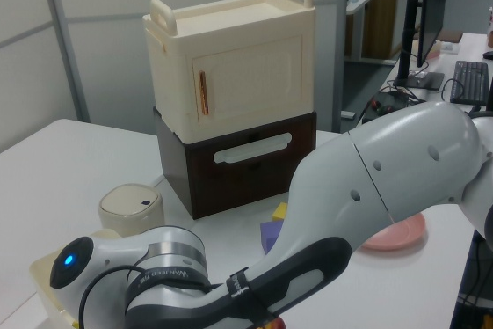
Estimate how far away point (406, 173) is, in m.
0.514
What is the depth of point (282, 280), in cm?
52.3
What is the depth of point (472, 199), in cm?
54.7
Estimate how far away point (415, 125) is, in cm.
52.0
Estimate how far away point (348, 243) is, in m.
0.535
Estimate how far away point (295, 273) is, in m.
0.522
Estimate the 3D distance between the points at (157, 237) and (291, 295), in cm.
17.3
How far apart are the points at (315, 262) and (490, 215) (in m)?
0.173
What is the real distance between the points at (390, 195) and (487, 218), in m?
0.097
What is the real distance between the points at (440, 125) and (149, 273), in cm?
33.3
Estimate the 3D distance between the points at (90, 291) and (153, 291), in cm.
8.1
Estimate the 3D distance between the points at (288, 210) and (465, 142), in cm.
18.0
